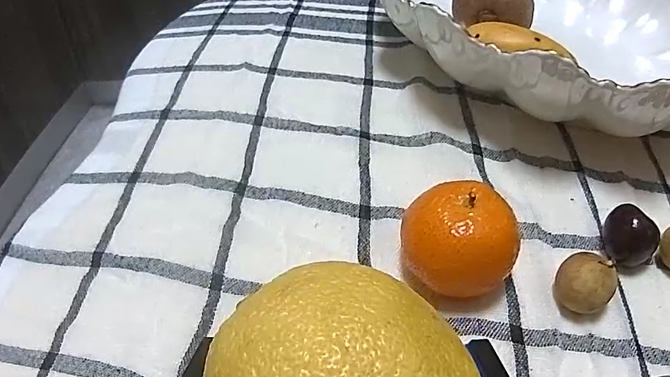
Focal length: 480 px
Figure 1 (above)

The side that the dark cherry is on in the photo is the right.
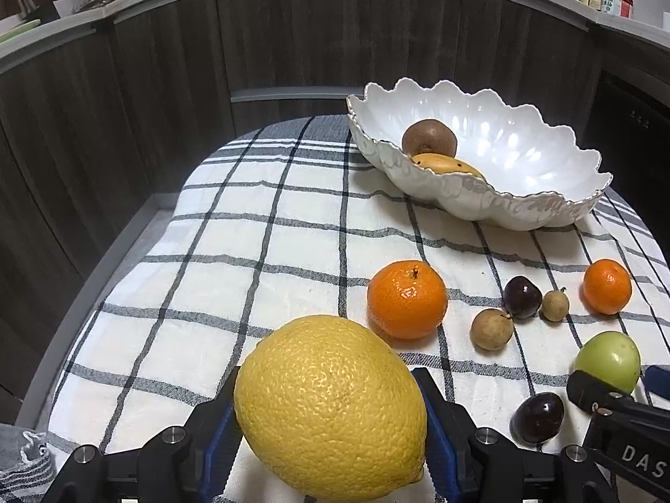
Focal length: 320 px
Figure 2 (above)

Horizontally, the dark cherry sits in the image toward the right.
